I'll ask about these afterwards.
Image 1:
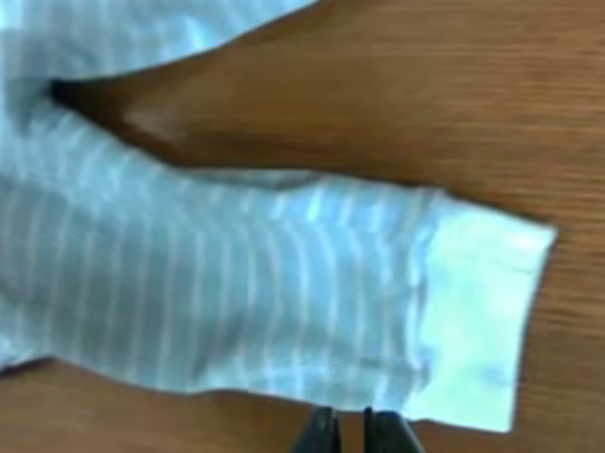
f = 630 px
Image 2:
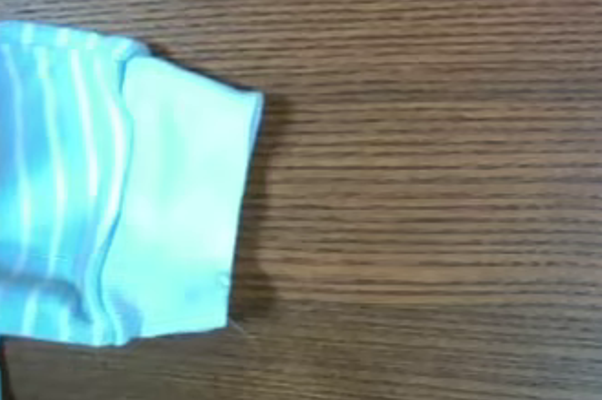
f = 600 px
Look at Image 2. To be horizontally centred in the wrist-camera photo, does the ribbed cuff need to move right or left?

right

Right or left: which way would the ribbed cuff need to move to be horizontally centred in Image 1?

left

